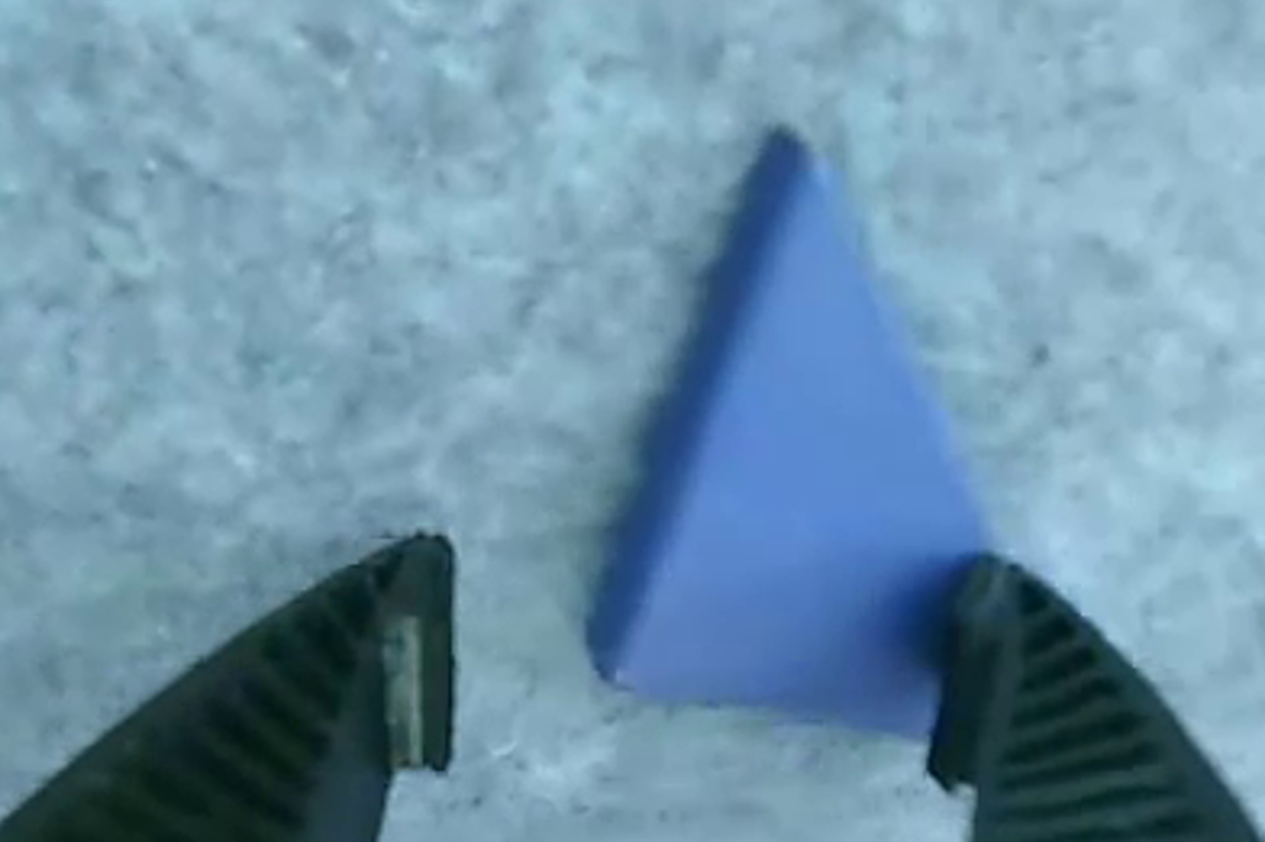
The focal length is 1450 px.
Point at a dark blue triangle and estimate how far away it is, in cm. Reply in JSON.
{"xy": [805, 524], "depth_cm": 11.9}
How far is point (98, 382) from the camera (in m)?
0.120
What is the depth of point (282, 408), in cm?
12.1
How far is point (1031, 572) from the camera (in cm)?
12.8
